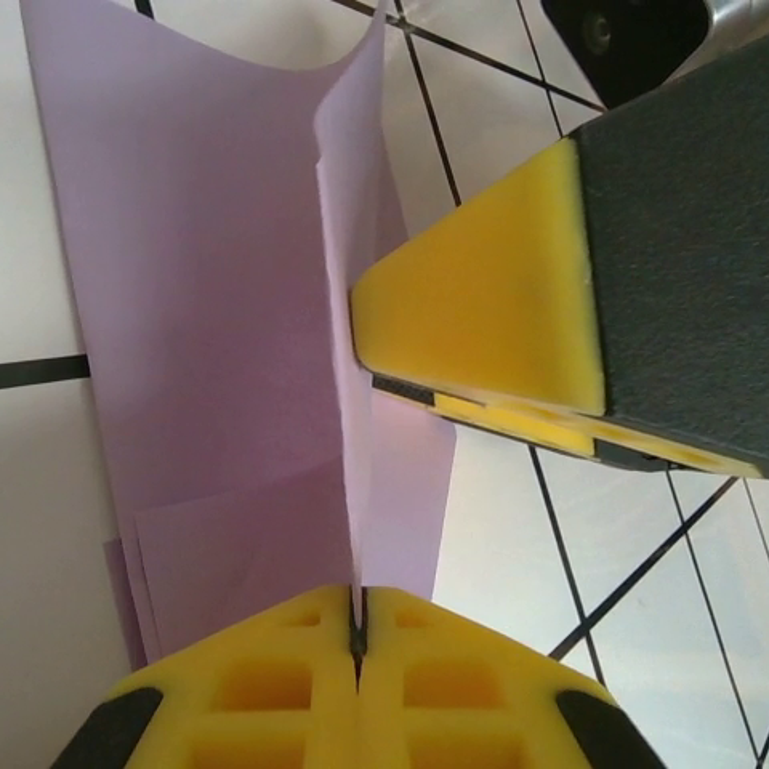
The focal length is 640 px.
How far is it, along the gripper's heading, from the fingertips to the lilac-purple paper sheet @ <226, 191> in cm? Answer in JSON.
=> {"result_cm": 7.3}
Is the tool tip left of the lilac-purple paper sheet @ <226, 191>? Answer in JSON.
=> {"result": false}
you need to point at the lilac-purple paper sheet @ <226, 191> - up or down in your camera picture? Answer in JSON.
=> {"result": "up"}
